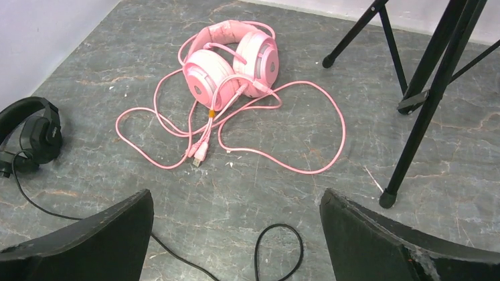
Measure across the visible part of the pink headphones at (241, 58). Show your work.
Real size: about 15.4 cm
Edge pixels: (186, 77), (276, 47)
Size in pixels = sqrt((276 - 186)^2 + (77 - 47)^2) = 95 px
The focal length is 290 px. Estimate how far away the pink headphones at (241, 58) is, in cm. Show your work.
Distance = focal length * real size / size in pixels = 290 * 15.4 / 95 = 47.0 cm
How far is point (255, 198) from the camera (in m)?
0.433
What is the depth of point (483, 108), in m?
0.427
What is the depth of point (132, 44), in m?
0.658
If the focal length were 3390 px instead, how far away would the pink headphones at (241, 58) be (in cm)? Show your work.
Distance = focal length * real size / size in pixels = 3390 * 15.4 / 95 = 549.5 cm
